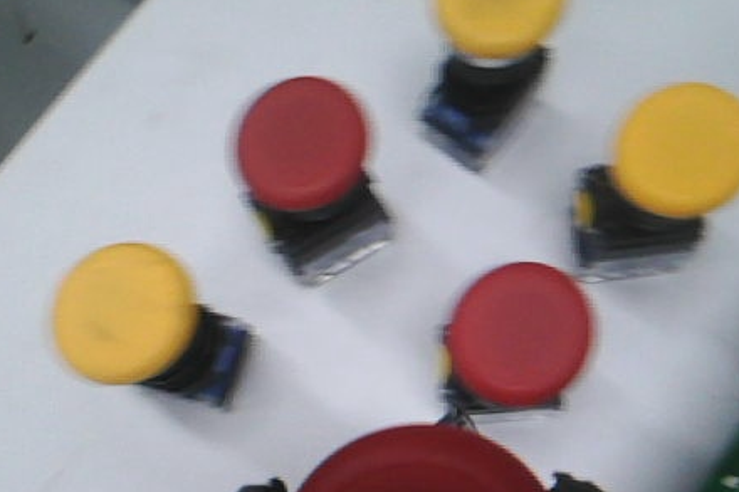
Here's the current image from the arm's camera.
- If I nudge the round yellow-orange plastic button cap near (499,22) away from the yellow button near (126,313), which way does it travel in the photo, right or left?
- right
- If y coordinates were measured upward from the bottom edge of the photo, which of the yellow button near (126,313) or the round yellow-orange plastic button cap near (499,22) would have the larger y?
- the round yellow-orange plastic button cap
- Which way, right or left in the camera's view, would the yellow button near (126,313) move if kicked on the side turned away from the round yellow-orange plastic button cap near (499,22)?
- right
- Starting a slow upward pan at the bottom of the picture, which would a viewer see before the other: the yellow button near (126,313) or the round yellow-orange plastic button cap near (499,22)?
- the yellow button
